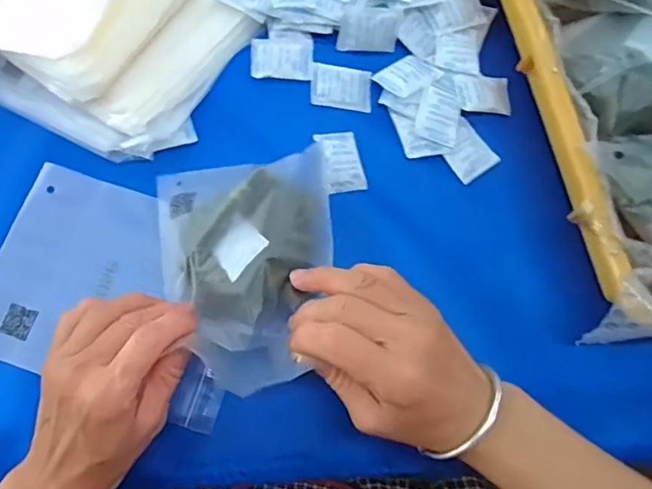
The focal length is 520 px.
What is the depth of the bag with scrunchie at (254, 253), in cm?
33.7
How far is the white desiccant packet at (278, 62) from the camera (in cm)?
40.2
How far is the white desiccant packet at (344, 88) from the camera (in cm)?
39.9
